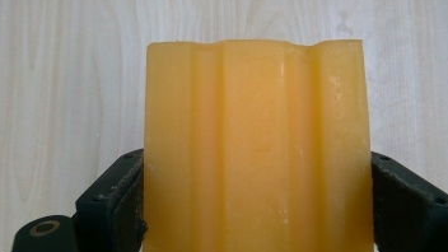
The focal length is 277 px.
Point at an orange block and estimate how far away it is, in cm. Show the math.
Position in the image: (257, 172)
Edge pixels: (144, 170), (370, 170)
Span in pixels = 370 - 144 = 226 px
Actual span ≈ 6.6 cm
Distance from the camera = focal length * actual span / span in pixels = 277 * 6.6 / 226 = 8.1 cm
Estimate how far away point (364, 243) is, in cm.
7.7
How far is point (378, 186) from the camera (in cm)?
8.0
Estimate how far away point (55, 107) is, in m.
0.204
